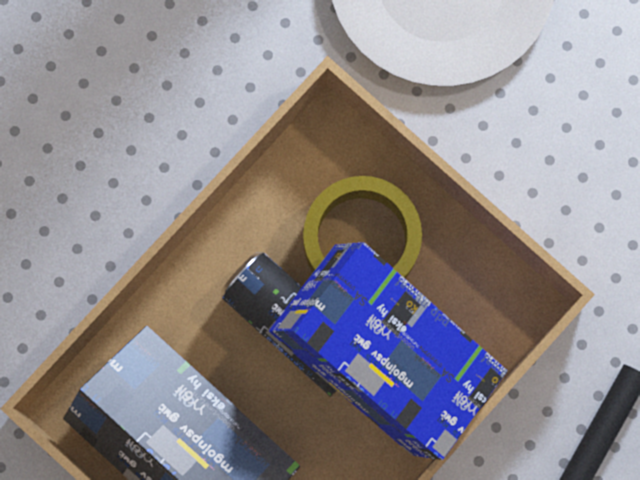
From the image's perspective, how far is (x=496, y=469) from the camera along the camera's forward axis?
183.4cm

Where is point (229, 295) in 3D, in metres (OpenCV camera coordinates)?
(-0.076, 0.047, 1.806)

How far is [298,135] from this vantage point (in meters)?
1.87

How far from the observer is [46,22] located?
1.88 m

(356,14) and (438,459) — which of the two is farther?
(356,14)

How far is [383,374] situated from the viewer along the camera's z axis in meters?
1.73

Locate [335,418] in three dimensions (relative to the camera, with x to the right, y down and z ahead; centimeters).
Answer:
(1.3, 15.3, 183.6)

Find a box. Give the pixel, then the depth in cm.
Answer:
(388, 350), 173.3 cm

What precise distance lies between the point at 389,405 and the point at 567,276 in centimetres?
18.8

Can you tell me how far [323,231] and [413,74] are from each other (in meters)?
0.16

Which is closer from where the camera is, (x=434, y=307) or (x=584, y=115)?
(x=434, y=307)

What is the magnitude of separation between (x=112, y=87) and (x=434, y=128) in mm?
283

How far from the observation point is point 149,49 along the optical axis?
1.88 meters

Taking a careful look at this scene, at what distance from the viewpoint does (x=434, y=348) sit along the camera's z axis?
1.75 m

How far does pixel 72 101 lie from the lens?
1874 mm

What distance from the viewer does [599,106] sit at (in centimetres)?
187.7

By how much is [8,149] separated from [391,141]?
33.3 centimetres
